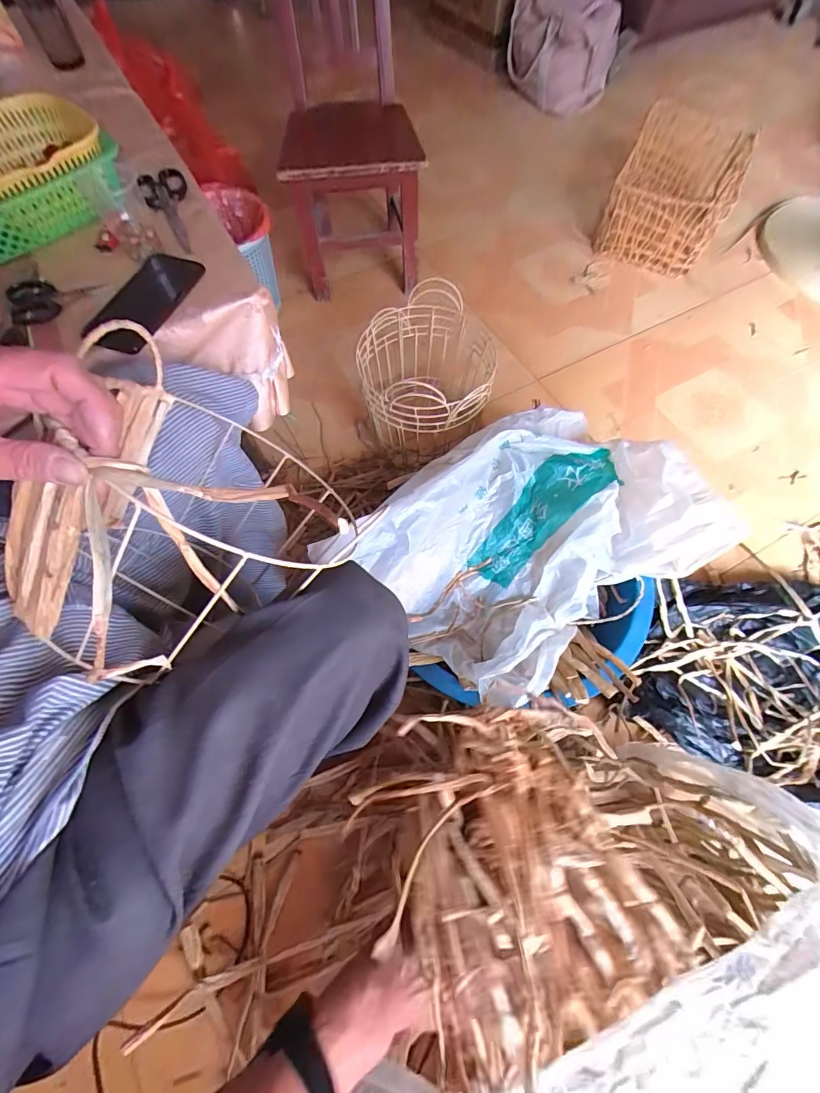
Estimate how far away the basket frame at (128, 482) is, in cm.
32.2
